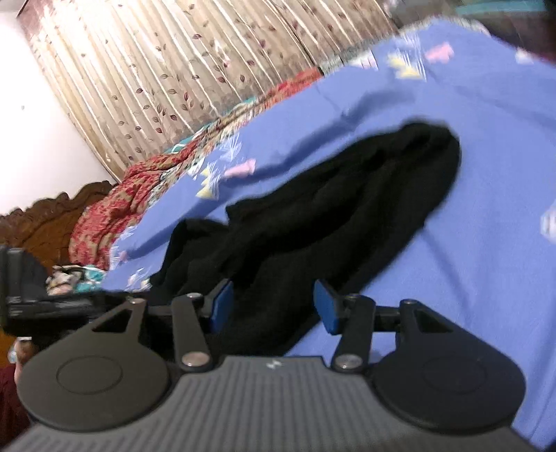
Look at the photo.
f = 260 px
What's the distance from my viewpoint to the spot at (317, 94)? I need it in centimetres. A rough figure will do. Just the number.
63
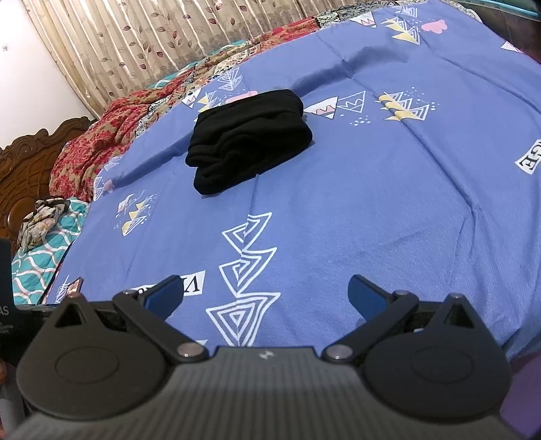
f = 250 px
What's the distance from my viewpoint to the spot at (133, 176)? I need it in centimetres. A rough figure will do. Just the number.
73
